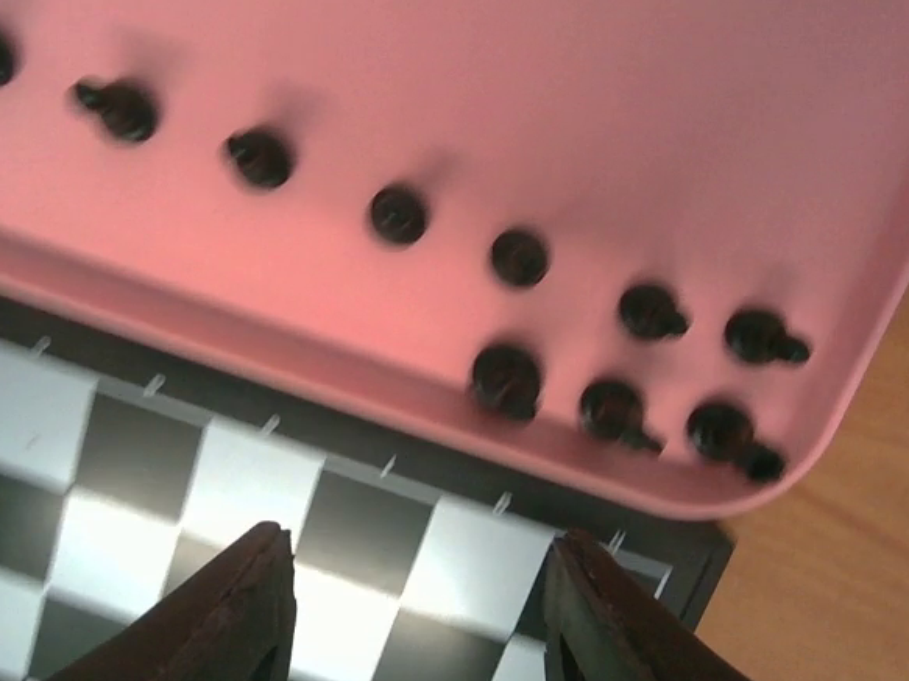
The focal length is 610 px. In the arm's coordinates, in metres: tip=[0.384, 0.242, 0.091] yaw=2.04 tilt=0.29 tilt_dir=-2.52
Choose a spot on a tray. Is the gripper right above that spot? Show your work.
Tray: pixel (700, 134)
Where the gripper would land: (438, 438)
Gap right in the picture ≈ 0.066 m
Gap up in the picture ≈ 0.077 m
Picture right, in the arm's axes = (cos(yaw), sin(yaw)) = (cos(2.04), sin(2.04)) = (-0.452, 0.892)
Picture up, in the arm's axes = (-sin(yaw), cos(yaw)) = (-0.892, -0.452)
Move = gap right × picture right + gap up × picture up = 0.066 × (-0.452, 0.892) + 0.077 × (-0.892, -0.452) = (-0.099, 0.024) m
New position = tip + move = (0.384, 0.242) + (-0.099, 0.024) = (0.285, 0.266) m
Length of the move = √((-0.099)² + 0.024²) = 0.102 m
Lined up (within 0.02 m)? 0.102 ≥ 0.02, so no
